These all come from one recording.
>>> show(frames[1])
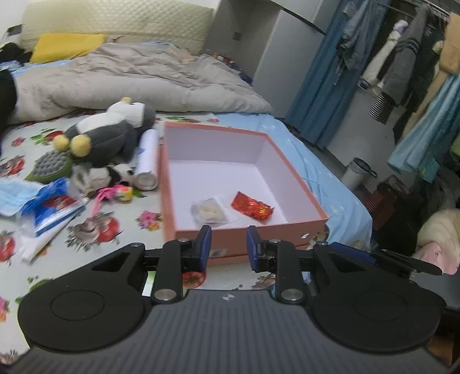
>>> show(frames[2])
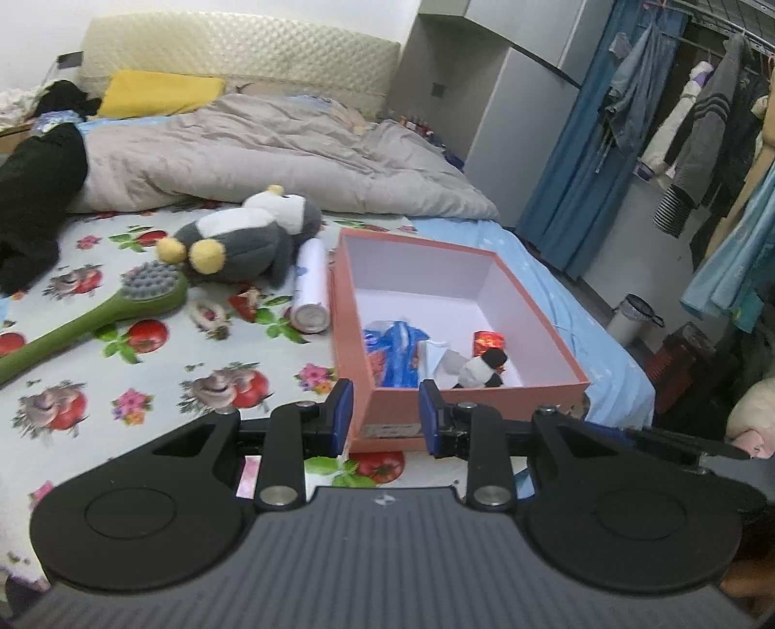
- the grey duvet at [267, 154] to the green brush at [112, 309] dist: 54 centimetres
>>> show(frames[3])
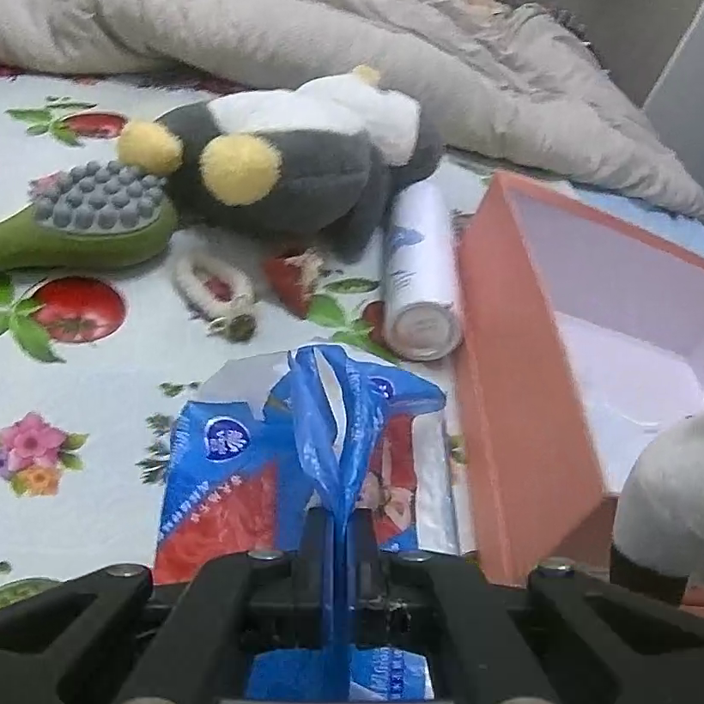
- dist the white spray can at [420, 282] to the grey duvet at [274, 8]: 45 centimetres
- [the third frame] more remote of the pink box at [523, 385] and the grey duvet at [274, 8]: The grey duvet
